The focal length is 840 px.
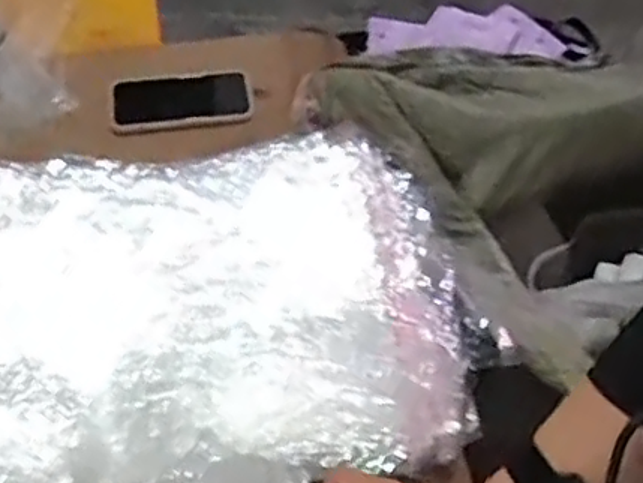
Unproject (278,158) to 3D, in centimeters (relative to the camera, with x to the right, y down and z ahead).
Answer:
(-4.2, -8.0, 80.8)

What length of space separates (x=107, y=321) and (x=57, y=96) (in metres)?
0.324

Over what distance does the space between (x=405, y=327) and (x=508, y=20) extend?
55.3cm

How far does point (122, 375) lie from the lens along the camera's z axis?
0.670m

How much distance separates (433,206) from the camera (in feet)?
2.678

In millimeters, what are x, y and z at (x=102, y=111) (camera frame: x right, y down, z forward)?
(-242, -143, 913)

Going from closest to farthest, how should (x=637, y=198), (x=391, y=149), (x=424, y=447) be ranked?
1. (x=424, y=447)
2. (x=391, y=149)
3. (x=637, y=198)

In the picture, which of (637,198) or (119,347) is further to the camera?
(637,198)

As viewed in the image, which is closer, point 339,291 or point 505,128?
point 339,291

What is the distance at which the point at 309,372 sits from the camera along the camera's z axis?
696mm

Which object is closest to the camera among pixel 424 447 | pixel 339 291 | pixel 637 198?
pixel 424 447

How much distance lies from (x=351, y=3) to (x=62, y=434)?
4.631 ft

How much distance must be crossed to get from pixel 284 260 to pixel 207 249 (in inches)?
2.84

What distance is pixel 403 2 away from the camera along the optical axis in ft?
6.065

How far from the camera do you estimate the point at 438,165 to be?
84.6cm

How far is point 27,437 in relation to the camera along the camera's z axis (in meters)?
0.633

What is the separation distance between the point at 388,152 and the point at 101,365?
1.150 ft

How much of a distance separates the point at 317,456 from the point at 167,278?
21.0 centimetres

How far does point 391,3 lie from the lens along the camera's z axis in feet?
6.059

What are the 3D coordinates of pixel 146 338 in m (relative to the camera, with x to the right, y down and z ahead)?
(-0.149, 0.082, 0.697)

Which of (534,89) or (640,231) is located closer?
(534,89)

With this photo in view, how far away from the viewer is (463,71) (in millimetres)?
895

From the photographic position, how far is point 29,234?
0.756 m
